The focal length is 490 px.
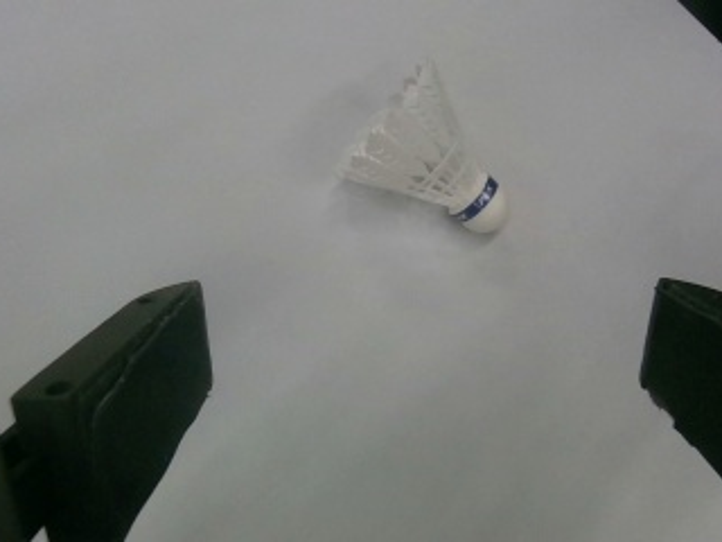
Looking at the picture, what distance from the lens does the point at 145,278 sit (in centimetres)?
20.2

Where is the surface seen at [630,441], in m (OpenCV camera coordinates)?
(0.127, 0.080, 0.224)

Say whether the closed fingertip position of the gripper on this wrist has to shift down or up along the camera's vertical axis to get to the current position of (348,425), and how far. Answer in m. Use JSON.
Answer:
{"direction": "down", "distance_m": 0.055}

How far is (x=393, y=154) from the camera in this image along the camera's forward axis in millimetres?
202

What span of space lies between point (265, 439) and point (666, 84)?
0.333 meters

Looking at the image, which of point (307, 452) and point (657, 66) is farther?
point (657, 66)

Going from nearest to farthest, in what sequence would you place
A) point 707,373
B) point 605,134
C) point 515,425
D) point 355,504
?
point 707,373, point 355,504, point 515,425, point 605,134

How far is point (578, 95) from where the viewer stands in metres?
0.296

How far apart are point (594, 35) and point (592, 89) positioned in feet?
0.160

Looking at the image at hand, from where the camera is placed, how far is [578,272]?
251 millimetres

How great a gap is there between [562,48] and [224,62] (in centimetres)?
21.0

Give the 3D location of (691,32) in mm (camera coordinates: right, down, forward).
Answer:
(240, -173, 345)

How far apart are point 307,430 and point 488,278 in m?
0.111

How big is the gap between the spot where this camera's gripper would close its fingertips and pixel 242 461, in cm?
11.4

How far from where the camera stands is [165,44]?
0.243m

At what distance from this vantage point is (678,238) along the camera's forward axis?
274 millimetres

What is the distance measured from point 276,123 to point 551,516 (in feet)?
0.716

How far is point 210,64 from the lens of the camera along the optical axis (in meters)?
0.244

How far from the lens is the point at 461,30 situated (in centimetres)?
29.3

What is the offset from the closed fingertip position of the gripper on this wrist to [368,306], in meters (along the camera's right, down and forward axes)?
(-0.010, 0.008, 0.106)

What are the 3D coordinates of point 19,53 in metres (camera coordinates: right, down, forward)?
(-0.153, -0.098, 0.223)

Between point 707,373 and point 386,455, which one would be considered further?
point 386,455

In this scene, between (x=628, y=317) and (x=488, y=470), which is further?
(x=628, y=317)

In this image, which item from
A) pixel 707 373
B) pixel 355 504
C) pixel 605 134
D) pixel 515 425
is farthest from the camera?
pixel 605 134

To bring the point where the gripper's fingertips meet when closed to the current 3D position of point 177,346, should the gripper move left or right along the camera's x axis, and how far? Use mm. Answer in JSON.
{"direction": "left", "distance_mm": 44}

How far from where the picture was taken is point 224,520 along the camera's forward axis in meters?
0.178

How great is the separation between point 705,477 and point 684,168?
0.180 m
